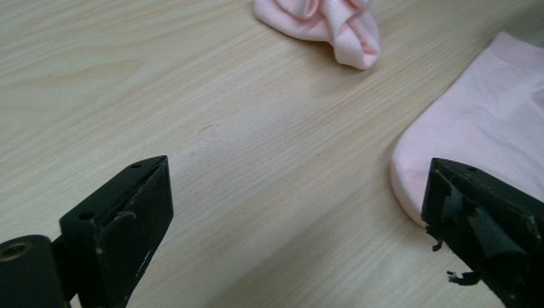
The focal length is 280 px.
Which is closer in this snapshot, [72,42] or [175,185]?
[175,185]

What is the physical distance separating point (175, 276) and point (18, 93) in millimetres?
128

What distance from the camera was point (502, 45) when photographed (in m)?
0.202

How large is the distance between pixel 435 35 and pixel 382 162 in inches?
4.70

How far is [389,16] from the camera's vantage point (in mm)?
204

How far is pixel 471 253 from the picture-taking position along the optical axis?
7.3cm

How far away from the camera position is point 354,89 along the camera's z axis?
17.1 centimetres

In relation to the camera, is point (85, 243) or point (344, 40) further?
point (344, 40)

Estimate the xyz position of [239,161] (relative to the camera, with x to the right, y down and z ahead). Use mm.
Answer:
(-16, 4, 143)

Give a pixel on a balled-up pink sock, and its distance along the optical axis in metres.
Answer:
(327, 22), 0.158 metres

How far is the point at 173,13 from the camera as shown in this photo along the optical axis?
0.180 metres

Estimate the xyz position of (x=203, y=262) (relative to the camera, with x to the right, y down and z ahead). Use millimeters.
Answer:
(-29, 48, 121)

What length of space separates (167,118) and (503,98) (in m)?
0.208

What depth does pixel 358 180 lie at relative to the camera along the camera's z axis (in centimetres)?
14.5

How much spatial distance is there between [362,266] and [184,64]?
0.145 m

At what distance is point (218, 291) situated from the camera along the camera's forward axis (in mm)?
117

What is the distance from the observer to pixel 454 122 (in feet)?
0.536

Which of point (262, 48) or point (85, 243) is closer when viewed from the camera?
point (85, 243)
